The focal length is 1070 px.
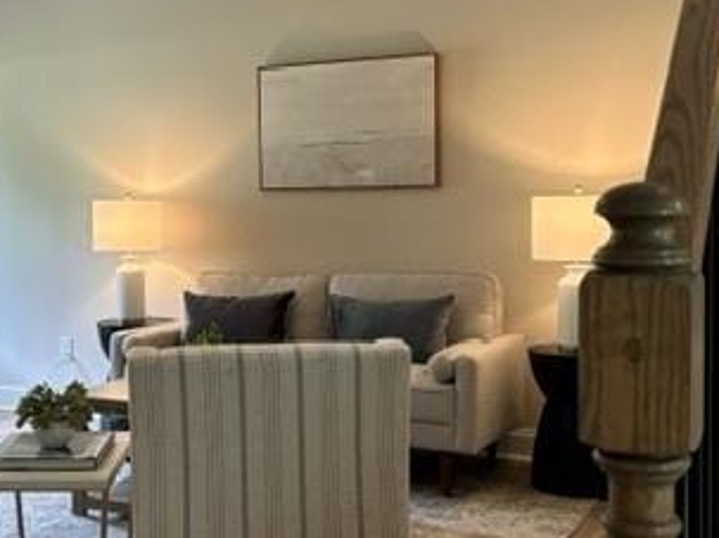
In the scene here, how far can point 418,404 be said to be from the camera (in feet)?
14.3

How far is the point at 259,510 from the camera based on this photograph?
2.45 m

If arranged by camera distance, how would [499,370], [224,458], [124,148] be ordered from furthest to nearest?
[124,148] → [499,370] → [224,458]

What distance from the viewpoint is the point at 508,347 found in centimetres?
475

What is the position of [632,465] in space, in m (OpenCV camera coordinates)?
(0.20, 0.15, 0.84)

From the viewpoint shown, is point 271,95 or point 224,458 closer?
point 224,458

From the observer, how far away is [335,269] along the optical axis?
5353 mm

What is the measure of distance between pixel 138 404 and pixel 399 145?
9.91 feet

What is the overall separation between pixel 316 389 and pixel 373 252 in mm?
2890

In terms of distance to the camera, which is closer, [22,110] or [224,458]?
[224,458]

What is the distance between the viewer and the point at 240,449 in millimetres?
2404

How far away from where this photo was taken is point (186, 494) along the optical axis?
2.40m

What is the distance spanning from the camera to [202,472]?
2396 mm

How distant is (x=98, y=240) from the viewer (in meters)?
5.34

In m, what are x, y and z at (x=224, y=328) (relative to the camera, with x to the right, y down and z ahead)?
(-0.63, 0.28, 4.95)

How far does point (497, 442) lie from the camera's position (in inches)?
190

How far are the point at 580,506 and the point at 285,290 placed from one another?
5.51ft

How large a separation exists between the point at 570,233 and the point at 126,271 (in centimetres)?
226

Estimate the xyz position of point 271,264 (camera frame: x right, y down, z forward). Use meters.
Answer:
(-0.45, -0.02, 5.48)

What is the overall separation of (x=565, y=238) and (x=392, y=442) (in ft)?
7.13

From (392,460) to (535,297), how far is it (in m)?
2.62

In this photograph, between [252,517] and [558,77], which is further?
[558,77]

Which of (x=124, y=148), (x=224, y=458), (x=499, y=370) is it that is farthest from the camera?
(x=124, y=148)
